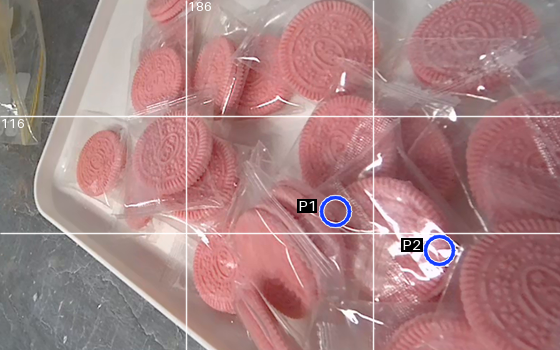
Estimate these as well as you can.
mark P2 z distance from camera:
0.19 m.
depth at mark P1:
0.20 m.
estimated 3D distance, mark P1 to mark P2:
0.04 m.
